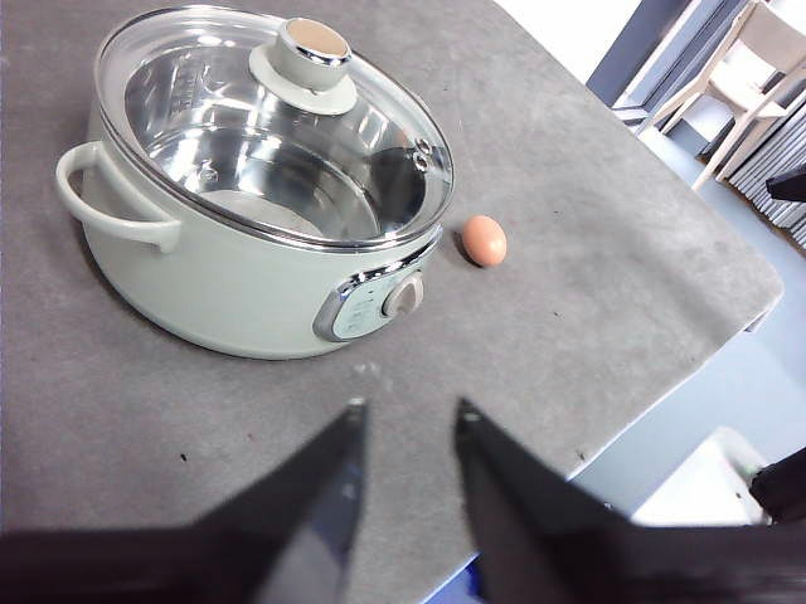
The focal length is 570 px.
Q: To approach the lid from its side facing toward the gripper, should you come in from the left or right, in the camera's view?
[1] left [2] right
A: 2
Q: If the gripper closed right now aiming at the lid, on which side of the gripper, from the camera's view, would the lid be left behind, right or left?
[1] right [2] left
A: 2
